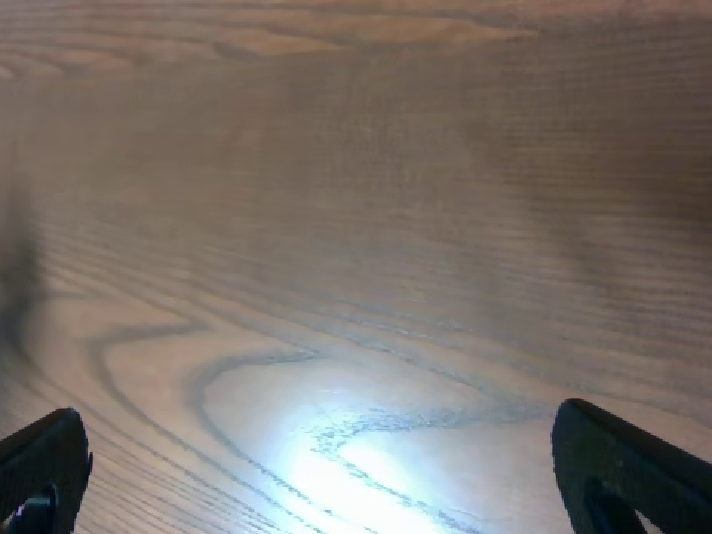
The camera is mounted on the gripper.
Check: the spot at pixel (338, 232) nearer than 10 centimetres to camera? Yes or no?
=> No
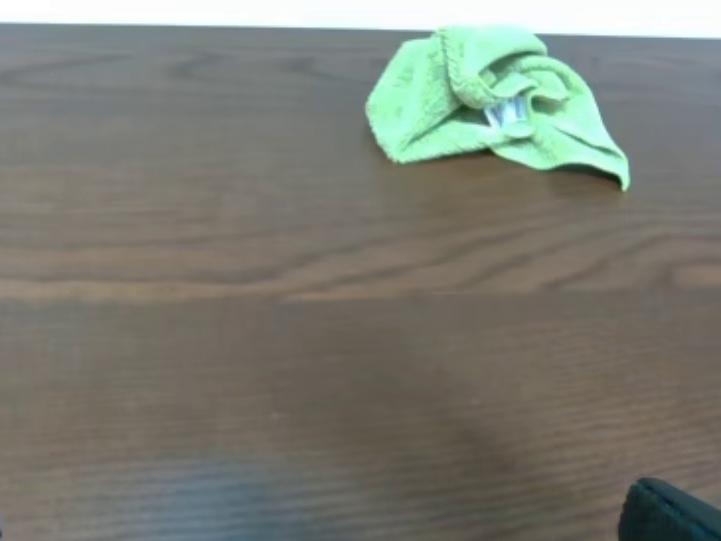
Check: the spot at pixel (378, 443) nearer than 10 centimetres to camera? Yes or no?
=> No
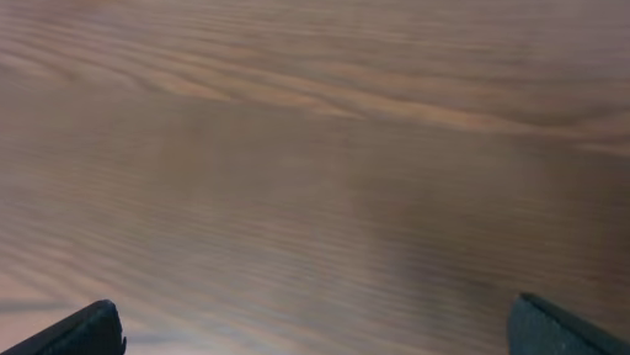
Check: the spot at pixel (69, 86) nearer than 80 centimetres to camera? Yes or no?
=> Yes
